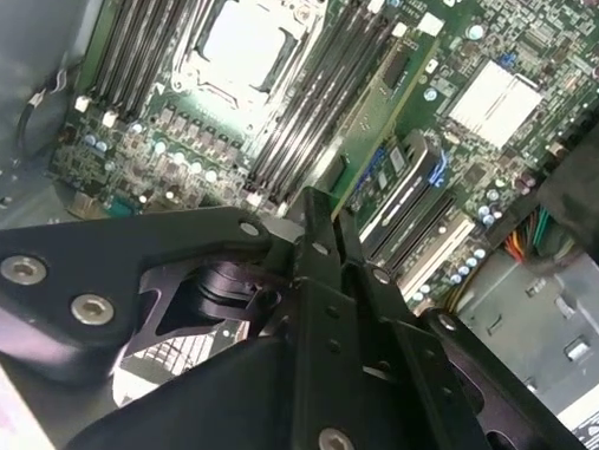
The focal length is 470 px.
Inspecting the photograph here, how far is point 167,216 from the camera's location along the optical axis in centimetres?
10.0

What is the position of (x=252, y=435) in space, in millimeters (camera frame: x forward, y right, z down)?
(66, -7, 31)

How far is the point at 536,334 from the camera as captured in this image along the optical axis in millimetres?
286

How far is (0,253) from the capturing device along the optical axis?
0.07 metres

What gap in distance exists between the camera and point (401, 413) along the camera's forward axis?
8.4 cm

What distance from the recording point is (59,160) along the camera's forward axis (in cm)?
35.5

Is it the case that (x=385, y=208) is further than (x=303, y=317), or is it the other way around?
(x=385, y=208)

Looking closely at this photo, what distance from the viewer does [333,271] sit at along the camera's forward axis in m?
0.12

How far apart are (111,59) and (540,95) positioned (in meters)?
0.28

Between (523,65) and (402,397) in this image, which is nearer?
(402,397)

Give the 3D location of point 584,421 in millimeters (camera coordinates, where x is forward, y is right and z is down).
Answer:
(243, 150, 104)

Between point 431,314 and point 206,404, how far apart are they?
0.07 metres

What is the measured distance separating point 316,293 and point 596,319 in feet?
0.74

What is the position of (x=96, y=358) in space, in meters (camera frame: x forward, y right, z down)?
(0.066, -0.030, 0.019)

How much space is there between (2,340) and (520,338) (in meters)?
0.30

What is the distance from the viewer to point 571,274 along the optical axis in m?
0.28

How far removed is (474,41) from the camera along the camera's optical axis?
299 millimetres

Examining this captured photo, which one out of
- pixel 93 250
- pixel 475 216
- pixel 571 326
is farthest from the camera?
pixel 475 216

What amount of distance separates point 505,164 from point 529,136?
2.4 centimetres

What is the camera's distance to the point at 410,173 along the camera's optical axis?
10.54 inches

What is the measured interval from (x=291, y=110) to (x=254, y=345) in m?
0.26

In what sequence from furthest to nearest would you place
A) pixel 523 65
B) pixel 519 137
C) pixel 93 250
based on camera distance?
pixel 519 137 → pixel 523 65 → pixel 93 250

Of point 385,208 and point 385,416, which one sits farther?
point 385,208
